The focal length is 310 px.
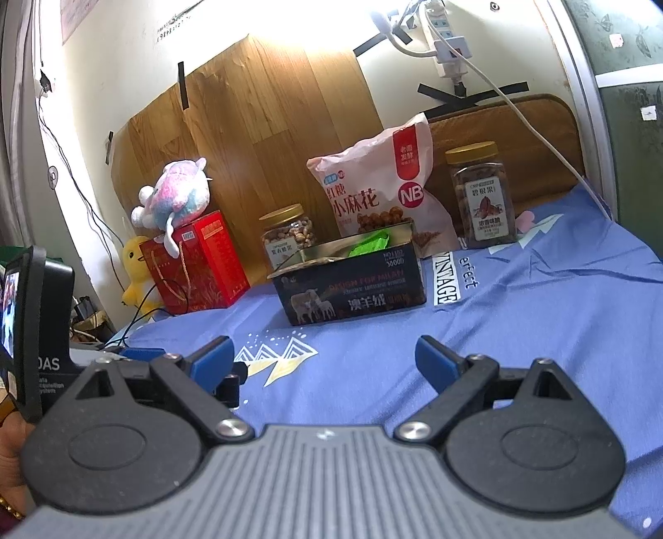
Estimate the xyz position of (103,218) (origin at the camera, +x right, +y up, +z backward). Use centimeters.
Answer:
(-72.2, 15.3, -82.2)

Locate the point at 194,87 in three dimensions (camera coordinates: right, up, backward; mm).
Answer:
(-297, 413, -587)

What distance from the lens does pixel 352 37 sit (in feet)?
1.559

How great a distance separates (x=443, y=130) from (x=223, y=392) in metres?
0.532

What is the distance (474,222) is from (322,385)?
346 mm

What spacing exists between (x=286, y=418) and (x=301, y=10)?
69.0 cm

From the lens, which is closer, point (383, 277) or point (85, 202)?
point (383, 277)

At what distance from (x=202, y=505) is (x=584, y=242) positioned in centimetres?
49.3

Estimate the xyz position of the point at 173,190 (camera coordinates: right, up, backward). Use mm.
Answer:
(-303, 152, -562)

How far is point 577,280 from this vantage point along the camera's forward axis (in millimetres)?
270

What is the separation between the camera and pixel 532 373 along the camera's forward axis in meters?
0.068

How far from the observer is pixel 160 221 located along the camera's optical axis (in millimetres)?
579

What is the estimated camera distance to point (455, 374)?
0.088 metres

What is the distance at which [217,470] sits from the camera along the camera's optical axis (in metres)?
0.042

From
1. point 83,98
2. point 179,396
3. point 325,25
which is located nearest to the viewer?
point 179,396

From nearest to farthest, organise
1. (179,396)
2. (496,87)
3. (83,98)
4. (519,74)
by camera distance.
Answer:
(179,396), (496,87), (519,74), (83,98)

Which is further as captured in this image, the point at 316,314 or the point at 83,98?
the point at 83,98

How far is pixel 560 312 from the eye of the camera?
244mm

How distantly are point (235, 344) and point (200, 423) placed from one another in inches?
16.41

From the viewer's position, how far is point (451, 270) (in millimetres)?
435

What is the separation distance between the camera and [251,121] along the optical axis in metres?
0.588

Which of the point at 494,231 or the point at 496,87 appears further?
the point at 494,231

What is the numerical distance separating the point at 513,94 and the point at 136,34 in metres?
0.949
